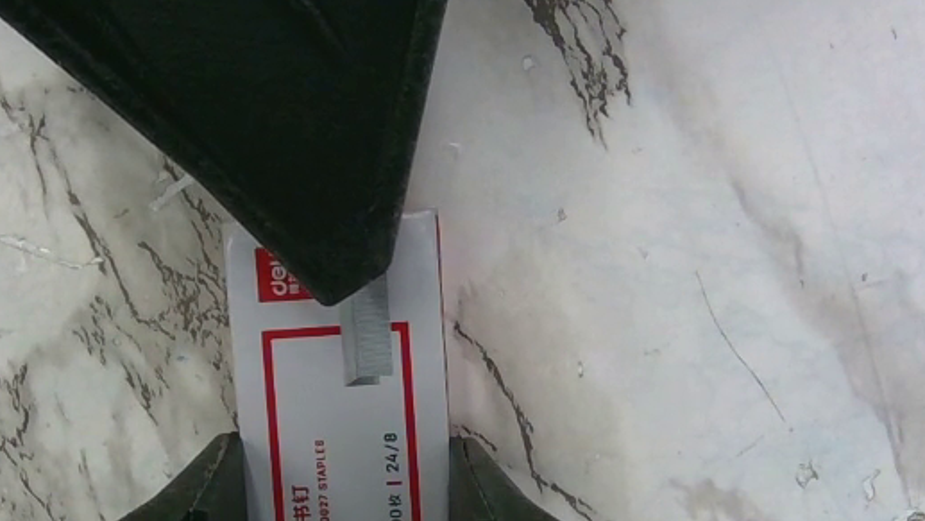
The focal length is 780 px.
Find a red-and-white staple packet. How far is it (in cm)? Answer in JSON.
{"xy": [342, 439], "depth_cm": 14.4}
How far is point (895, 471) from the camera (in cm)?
15.7
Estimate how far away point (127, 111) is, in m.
0.090
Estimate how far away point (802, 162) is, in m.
0.153
